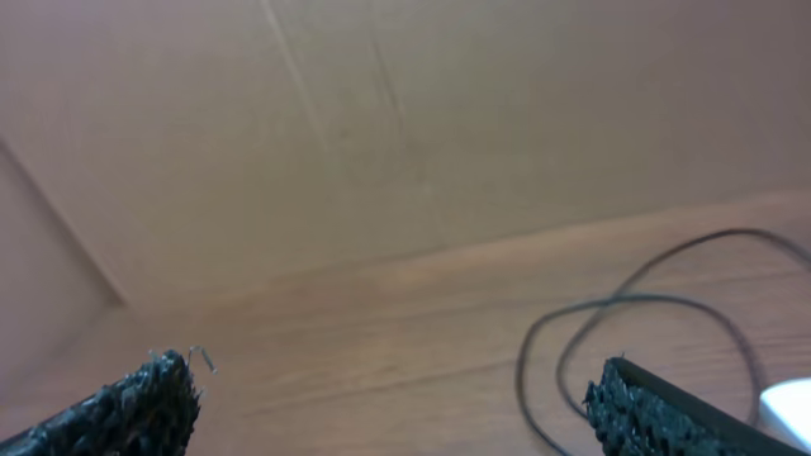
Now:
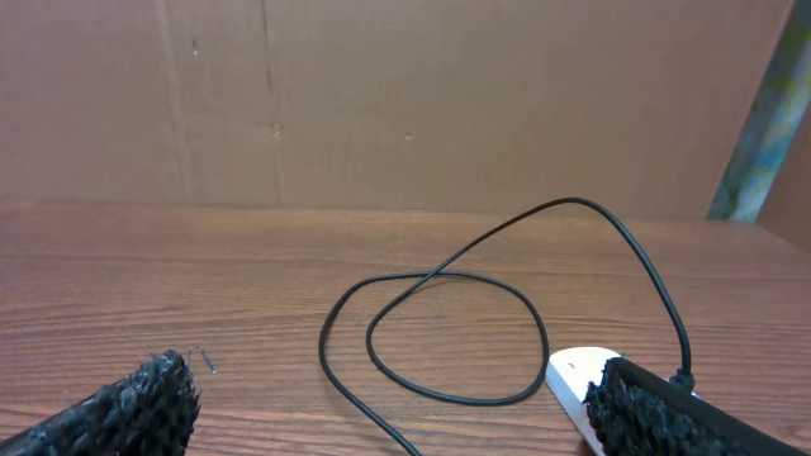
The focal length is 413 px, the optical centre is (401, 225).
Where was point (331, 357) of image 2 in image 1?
[531, 406]
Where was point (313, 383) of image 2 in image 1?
[521, 433]
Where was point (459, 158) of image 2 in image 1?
[608, 166]
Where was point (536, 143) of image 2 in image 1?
[696, 128]
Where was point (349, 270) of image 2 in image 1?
[523, 308]
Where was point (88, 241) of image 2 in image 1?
[309, 313]
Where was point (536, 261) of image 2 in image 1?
[726, 264]
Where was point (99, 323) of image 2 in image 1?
[342, 389]
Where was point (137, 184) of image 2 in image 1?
[327, 254]
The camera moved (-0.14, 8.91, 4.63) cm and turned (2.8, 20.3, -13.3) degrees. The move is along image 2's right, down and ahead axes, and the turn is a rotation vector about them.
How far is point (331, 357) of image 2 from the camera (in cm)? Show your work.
Same point in image 1: (531, 406)
Lens distortion: small
Corrected for the turn = (531, 406) rotated by (-2.8, -20.3, 13.3) degrees = (336, 433)
Disparity in y = 433 - 357 = 76 px
Pixels from centre = 433 - 225 = 208 px
Depth = (focal length × move down - pixels from centre × move ahead) / disparity = (413 × 8.91 - 208 × 4.63) / 76 = (3679.83 - 963.04) / 76 = 2716.79 / 76 = 35.7 cm
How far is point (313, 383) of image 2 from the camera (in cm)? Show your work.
Same point in image 1: (521, 433)
Lens distortion: small
Corrected for the turn = (521, 433) rotated by (-2.8, -20.3, 13.3) degrees = (320, 460)
Disparity in y = 460 - 383 = 77 px
Pixels from centre = 460 - 225 = 235 px
Depth = (focal length × move down - pixels from centre × move ahead) / disparity = (413 × 8.91 - 235 × 4.63) / 77 = (3679.83 - 1088.05) / 77 = 2591.78 / 77 = 33.7 cm
